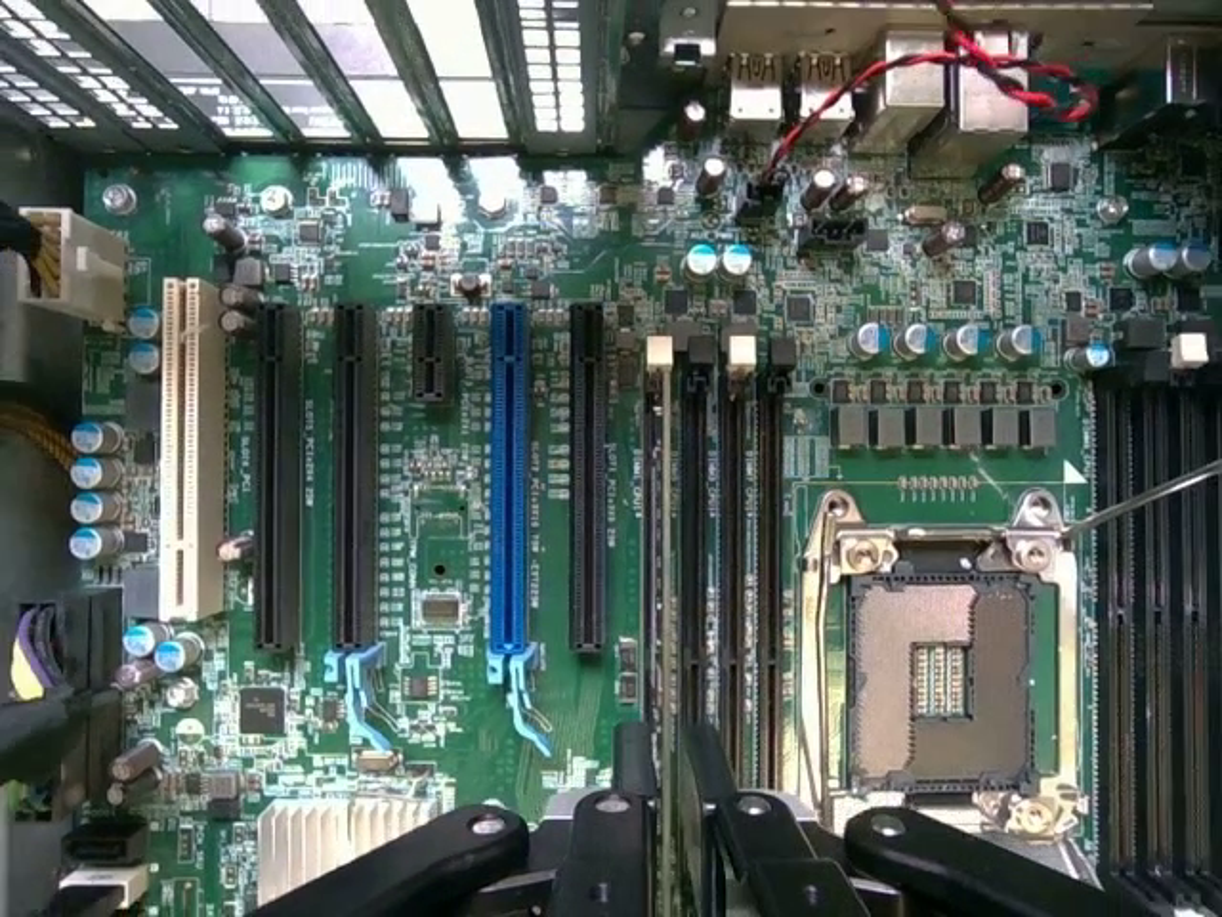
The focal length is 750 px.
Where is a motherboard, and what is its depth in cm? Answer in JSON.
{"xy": [485, 463], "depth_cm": 20.3}
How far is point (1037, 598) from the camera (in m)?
0.205
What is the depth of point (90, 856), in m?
0.192
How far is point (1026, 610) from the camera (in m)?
0.203
